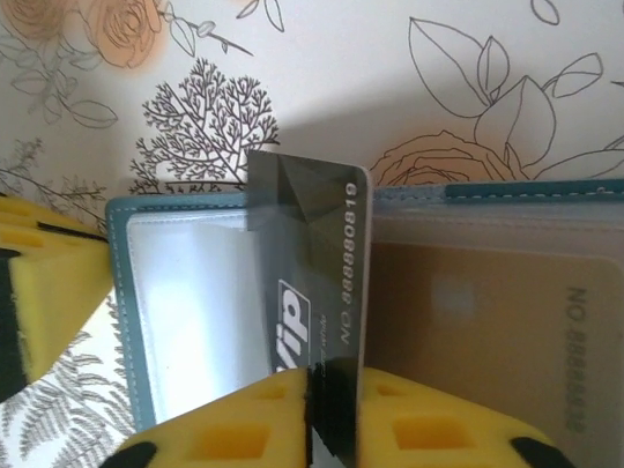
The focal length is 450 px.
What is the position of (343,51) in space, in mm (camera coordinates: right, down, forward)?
(7, -43, 104)

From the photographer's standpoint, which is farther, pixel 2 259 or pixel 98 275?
pixel 98 275

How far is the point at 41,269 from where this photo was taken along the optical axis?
11.1 cm

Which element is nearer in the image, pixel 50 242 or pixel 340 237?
pixel 340 237

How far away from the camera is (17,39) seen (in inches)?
5.95

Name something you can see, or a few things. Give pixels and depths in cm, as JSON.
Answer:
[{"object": "black vip credit card", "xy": [305, 253], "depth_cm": 8.7}, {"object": "open teal card holder", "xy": [126, 322], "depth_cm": 14.0}]

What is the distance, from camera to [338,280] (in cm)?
7.7

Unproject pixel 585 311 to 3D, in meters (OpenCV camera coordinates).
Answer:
(0.043, 0.012, 0.070)

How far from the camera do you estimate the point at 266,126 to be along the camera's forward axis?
117 mm

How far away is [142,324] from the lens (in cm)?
14.0

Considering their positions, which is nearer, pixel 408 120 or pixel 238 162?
pixel 408 120

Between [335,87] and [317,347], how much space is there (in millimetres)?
60

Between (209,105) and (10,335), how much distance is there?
0.075 m

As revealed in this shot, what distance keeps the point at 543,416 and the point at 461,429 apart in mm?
21

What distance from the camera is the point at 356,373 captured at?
0.246 ft

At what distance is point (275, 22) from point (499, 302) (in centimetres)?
8.3

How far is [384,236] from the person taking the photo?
0.090 metres

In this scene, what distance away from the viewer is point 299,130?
0.113m
